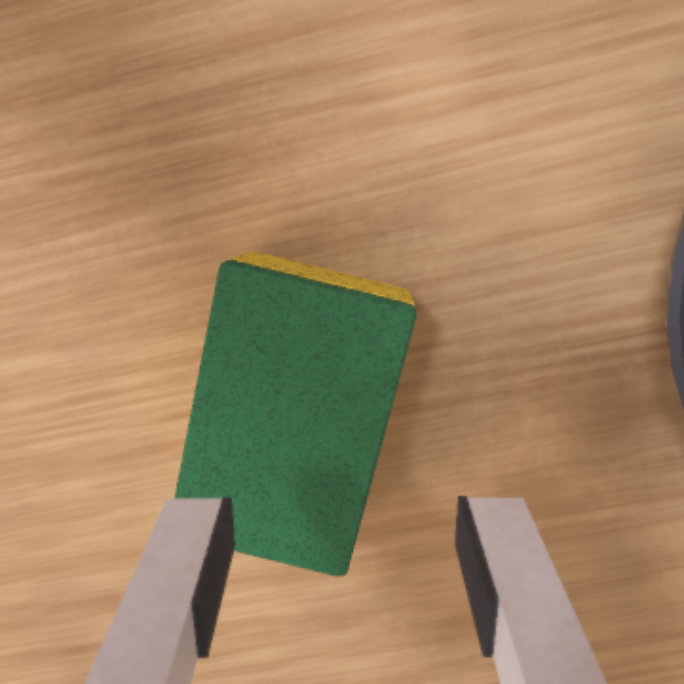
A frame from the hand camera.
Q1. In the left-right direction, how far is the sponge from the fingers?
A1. Left 15 mm

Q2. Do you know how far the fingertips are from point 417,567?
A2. 118 mm

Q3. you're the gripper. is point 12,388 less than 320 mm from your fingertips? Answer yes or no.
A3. Yes

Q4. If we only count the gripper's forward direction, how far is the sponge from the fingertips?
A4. 56 mm

